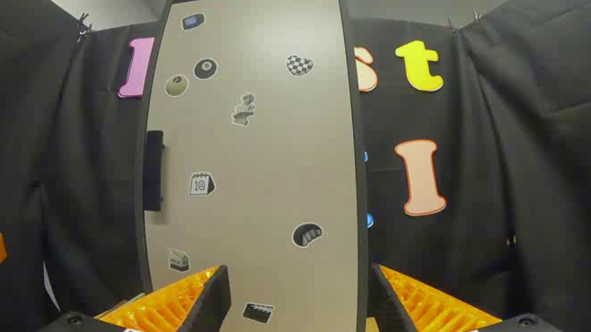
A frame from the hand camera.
**Question:** What is the distance between the camera and pixel x=509, y=120? Roughly is fine. Tell me briefly.
**Answer:** The range from the camera to pixel x=509, y=120 is 754 millimeters.

**Question:** What is the distance between the camera and pixel x=331, y=14? Roughly is fine. Tell me briefly.
**Answer:** The range from the camera to pixel x=331, y=14 is 464 millimeters.

**Question:** What is the distance between the camera and pixel x=308, y=10? Roughly is fine. Tell me briefly.
**Answer:** The range from the camera to pixel x=308, y=10 is 469 millimeters.

**Question:** What is the distance between the camera and pixel x=380, y=170? Roughly is fine. Tell me briefly.
**Answer:** The range from the camera to pixel x=380, y=170 is 1030 millimeters.

**Question:** What is the distance between the camera and pixel x=236, y=104? Roughly is fine. Tell me briefly.
**Answer:** The range from the camera to pixel x=236, y=104 is 457 millimeters.

**Question:** What is the distance between the camera and pixel x=386, y=264? Roughly is fine. Tell me briefly.
**Answer:** The range from the camera to pixel x=386, y=264 is 965 millimeters.

